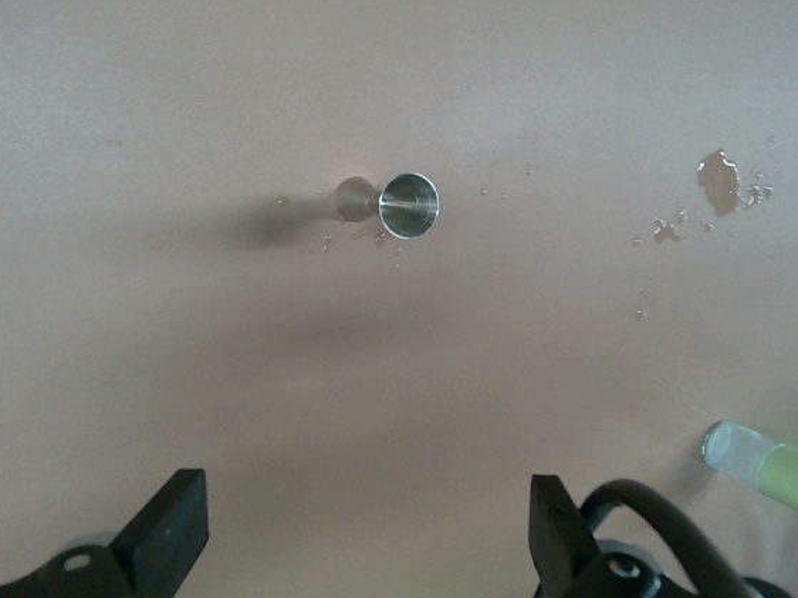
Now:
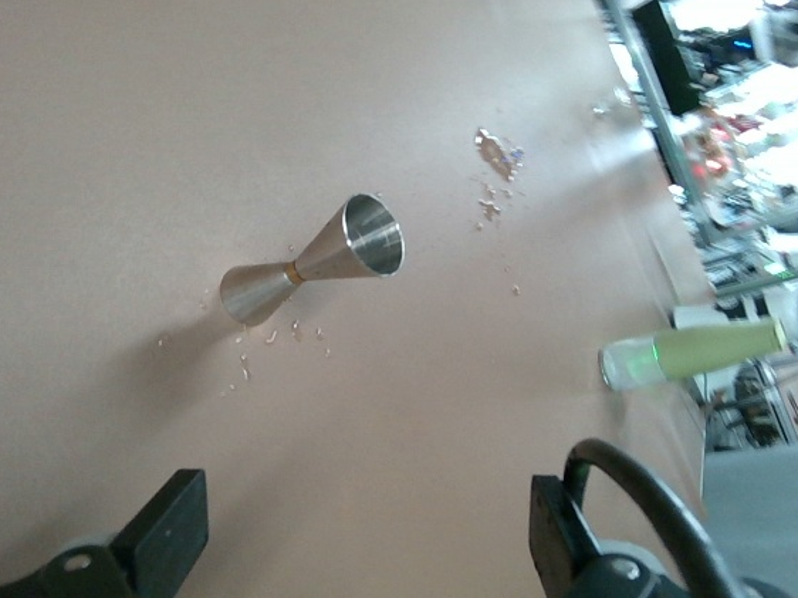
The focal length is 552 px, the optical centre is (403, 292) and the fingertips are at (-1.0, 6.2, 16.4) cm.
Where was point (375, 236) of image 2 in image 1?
[417, 207]
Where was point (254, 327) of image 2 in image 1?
[349, 222]
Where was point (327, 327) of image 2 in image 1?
[407, 249]
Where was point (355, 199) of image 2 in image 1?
[410, 177]
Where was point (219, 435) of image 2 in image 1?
[284, 275]
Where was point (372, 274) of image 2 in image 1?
[391, 232]
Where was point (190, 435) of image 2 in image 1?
[267, 265]
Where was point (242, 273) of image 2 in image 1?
[354, 183]
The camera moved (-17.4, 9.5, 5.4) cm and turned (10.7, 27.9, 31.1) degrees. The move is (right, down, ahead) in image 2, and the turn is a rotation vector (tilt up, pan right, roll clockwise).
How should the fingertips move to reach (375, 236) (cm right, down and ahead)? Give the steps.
In image 1: (417, 207)
Lens distortion: small
Corrected for the turn = (417, 207) rotated by (-10.7, -27.9, -31.1) degrees = (119, 388)
Shift in x = 119 - 375 = -256 px
Pixels from centre = 119 - 403 = -284 px
Depth = (focal length * move right - pixels from centre * move ahead) / shift = (552 * (-17.4) - (-284) * 5.4) / (-256) = (-9604.8 - (-1533.6)) / (-256) = -8071.2 / (-256) = 31.5 cm
Right of the camera = (x - centre x) * depth / focal length = (375 - 403) * 31.5 / 552 = -1.6 cm
Down from the camera = (y - centre y) * depth / focal length = (236 - 292) * 31.5 / 552 = -3.2 cm
Offset = (right, down, depth) - fingertips = (-1.6, -3.2, 31.5) - (-1.0, 6.2, 16.4) = (-0.6, -9.4, 15.1) cm
Would closing now pinch that exact spot? no
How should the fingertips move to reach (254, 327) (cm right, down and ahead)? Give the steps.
In image 1: (349, 222)
Lens distortion: small
Corrected for the turn = (349, 222) rotated by (-10.7, -27.9, -31.1) degrees = (46, 447)
Shift in x = 46 - 254 = -208 px
Pixels from centre = 46 - 403 = -357 px
Depth = (focal length * move right - pixels from centre * move ahead) / shift = (552 * (-17.4) - (-357) * 5.4) / (-208) = (-9604.8 - (-1927.8)) / (-208) = -7677 / (-208) = 36.9 cm
Right of the camera = (x - centre x) * depth / focal length = (254 - 403) * 36.9 / 552 = -10.0 cm
Down from the camera = (y - centre y) * depth / focal length = (327 - 292) * 36.9 / 552 = 2.3 cm
Offset = (right, down, depth) - fingertips = (-10.0, 2.3, 36.9) - (-1.0, 6.2, 16.4) = (-9.0, -3.9, 20.5) cm
Would closing now pinch that exact spot? no
